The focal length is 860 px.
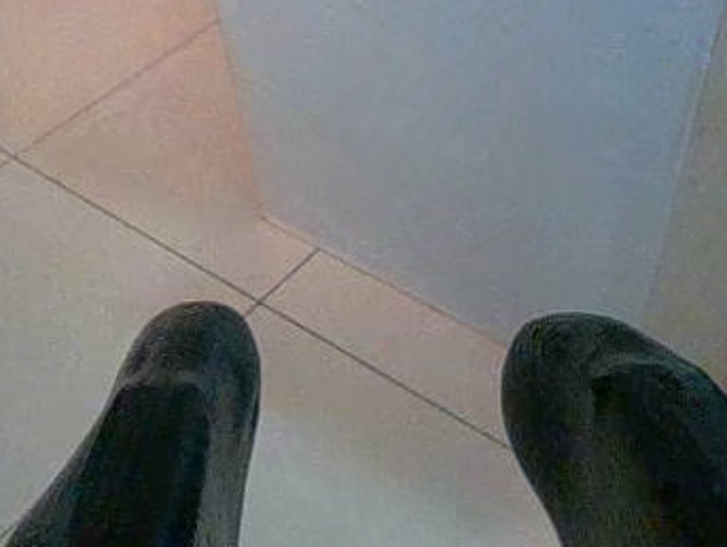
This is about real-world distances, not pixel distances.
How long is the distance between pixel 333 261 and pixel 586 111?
0.43 meters

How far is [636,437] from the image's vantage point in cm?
7.3

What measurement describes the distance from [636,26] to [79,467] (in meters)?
0.61

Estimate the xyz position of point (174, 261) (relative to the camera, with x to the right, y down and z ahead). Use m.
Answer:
(-0.239, -0.015, 1.070)

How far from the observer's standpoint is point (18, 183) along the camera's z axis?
120.9cm

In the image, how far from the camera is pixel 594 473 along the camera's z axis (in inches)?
3.18

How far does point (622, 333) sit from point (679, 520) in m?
0.03

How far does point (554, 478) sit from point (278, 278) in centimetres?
94.9

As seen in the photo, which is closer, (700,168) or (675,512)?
(675,512)

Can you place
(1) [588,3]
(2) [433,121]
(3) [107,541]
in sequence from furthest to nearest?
(2) [433,121], (1) [588,3], (3) [107,541]

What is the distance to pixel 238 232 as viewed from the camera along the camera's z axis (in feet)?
3.59

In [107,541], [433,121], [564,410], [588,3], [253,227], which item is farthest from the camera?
[253,227]

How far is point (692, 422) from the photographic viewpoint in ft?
0.24

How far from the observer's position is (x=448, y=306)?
3.173ft

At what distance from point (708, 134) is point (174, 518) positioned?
2.077ft

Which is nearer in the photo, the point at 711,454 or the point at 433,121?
the point at 711,454

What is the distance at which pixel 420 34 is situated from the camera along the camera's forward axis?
75.4 centimetres

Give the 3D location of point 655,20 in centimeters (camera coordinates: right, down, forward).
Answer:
(19.9, -17.3, 60.1)

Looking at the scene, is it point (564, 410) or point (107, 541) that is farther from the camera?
point (564, 410)

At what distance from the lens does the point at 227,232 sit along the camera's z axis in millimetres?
1096

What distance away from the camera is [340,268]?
1.03 m

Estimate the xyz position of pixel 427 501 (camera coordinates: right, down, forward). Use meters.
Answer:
(0.060, 0.219, 0.827)

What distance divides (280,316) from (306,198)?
0.480 feet
